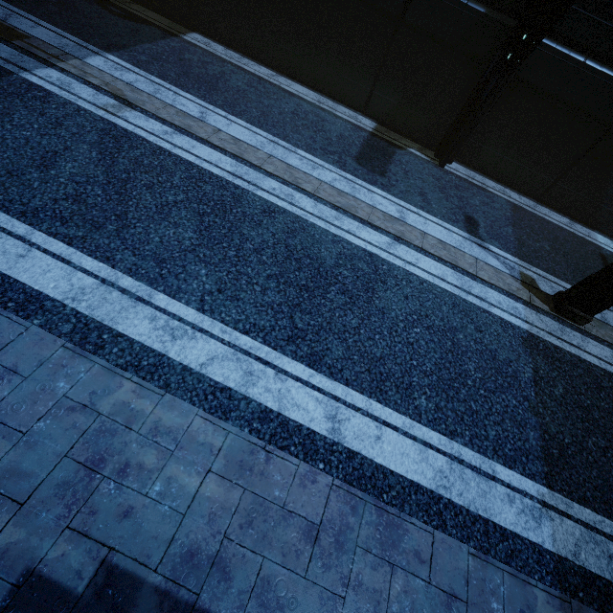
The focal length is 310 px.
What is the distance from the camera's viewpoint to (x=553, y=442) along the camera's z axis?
4.50 m

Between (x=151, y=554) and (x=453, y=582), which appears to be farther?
(x=453, y=582)

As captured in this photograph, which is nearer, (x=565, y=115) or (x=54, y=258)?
(x=54, y=258)

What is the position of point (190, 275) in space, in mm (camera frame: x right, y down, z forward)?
(-1663, -445, 4379)

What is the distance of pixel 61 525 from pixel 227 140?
6.72 meters

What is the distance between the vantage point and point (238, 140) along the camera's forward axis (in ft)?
21.9

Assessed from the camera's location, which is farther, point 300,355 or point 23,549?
point 300,355

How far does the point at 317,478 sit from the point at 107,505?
1997 millimetres

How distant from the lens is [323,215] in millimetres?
6051

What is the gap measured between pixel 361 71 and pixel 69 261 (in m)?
9.07

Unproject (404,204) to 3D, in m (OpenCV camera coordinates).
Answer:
(2.29, -2.38, 7.15)

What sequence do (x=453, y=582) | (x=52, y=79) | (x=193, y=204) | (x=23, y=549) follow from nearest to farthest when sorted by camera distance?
(x=23, y=549) → (x=453, y=582) → (x=193, y=204) → (x=52, y=79)

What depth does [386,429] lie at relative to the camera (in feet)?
12.8

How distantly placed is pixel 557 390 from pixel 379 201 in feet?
16.0

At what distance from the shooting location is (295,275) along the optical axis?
4941mm

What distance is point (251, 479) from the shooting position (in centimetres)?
317

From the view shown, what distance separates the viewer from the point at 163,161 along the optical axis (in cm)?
562

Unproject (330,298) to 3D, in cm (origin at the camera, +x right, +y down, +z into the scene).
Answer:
(39, -13, 488)

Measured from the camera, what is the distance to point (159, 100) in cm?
671

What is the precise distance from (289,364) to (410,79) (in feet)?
29.2

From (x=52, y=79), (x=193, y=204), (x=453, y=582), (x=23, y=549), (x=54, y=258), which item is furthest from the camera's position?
(x=52, y=79)

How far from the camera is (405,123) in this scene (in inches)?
365

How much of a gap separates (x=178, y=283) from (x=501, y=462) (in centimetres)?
499
